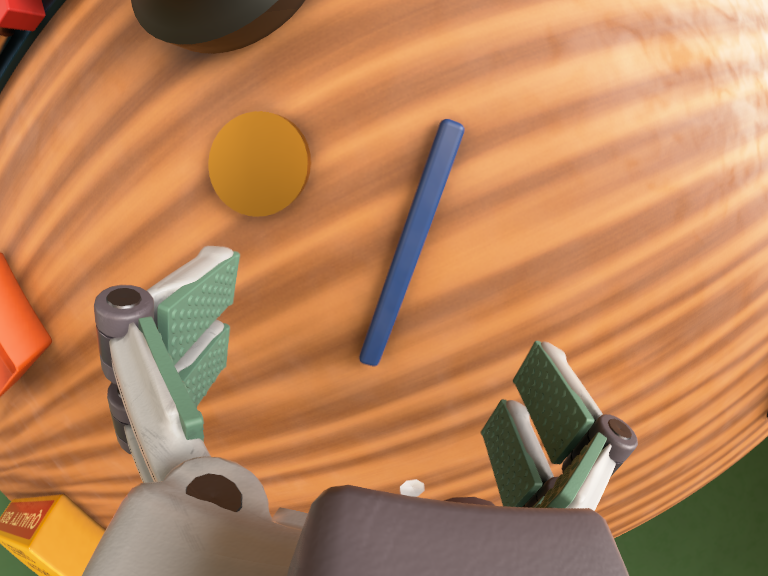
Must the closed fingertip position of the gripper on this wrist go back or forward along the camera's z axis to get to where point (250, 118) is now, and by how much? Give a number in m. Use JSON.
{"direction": "forward", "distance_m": 0.040}

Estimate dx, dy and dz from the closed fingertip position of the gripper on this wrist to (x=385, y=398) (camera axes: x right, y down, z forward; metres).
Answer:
(0.004, 0.055, 0.124)

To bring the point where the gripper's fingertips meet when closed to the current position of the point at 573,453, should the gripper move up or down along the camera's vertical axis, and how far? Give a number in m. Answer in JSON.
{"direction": "down", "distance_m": 0.025}

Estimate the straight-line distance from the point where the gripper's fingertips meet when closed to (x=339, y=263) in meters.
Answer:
0.10

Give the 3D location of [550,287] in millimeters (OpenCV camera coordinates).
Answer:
(109, 0, 221)

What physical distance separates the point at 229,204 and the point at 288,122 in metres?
0.06

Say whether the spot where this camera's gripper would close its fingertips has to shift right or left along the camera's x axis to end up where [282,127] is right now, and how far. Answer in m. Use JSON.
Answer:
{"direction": "left", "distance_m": 0.051}

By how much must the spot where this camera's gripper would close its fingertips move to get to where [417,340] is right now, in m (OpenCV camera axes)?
(0.026, 0.009, 0.103)

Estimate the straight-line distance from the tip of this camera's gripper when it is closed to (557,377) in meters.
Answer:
0.07

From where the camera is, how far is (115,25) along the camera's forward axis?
14.9 cm

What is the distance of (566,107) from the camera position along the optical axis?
0.18 meters

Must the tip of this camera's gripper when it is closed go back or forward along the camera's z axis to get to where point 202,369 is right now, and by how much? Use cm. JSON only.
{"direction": "back", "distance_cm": 2.4}

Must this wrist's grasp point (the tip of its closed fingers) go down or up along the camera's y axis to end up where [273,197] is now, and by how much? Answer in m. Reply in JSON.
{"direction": "up", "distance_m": 0.076}

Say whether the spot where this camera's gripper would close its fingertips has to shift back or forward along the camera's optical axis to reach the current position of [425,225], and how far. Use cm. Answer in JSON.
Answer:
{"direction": "forward", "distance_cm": 6.3}

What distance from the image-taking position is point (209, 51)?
158 mm

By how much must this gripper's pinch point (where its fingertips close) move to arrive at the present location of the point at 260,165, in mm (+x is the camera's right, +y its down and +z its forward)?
(-65, -93, 51)

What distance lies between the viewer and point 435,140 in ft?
0.59

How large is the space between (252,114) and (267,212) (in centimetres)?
5.6

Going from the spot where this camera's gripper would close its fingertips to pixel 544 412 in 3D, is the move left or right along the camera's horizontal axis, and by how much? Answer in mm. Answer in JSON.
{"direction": "right", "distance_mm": 58}

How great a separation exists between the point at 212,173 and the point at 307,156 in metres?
0.06
